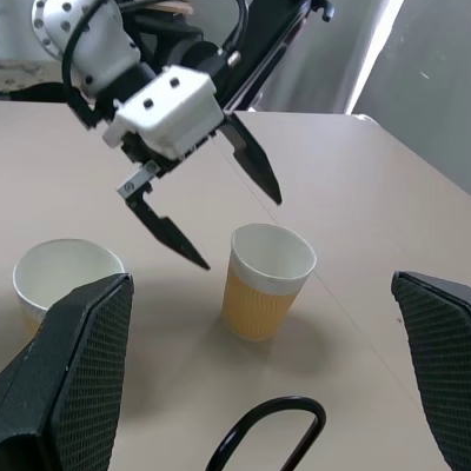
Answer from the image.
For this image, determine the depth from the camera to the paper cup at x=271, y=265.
416 millimeters
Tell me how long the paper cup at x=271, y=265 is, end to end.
99 millimeters
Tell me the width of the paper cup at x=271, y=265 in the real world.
60 millimeters
